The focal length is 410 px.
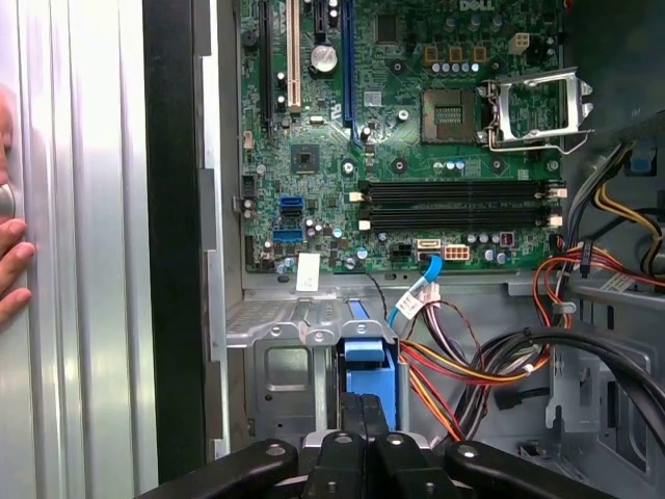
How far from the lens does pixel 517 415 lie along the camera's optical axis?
0.337m

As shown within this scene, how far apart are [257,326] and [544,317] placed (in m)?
0.222

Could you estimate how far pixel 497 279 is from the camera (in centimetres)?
32.7

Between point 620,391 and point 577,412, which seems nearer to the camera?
point 577,412

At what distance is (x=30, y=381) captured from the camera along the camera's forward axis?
331 millimetres

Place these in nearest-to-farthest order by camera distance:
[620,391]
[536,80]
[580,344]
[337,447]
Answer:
1. [337,447]
2. [580,344]
3. [536,80]
4. [620,391]

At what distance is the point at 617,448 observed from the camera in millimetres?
324

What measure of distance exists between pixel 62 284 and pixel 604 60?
0.435 metres

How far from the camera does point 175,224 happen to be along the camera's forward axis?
6.17 inches

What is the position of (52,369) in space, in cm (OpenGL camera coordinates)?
(-22.8, -9.3, -33.1)

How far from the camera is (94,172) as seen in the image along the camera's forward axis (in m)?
0.327

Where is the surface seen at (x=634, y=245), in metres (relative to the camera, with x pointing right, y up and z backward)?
(0.244, 0.008, -0.328)

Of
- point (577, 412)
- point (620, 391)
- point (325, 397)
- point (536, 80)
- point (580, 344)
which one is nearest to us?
point (325, 397)

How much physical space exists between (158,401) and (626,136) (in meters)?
0.332

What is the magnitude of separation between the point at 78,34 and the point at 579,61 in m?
0.387

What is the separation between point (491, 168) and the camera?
31.5 centimetres

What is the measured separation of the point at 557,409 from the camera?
278 millimetres

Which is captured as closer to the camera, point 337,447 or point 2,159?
point 337,447

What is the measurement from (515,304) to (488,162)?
115mm

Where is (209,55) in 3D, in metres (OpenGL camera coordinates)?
(-0.049, 0.079, -0.161)

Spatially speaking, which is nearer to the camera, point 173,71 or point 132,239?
point 173,71

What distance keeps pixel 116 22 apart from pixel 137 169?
11.8cm

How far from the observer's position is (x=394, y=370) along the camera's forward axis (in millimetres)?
186
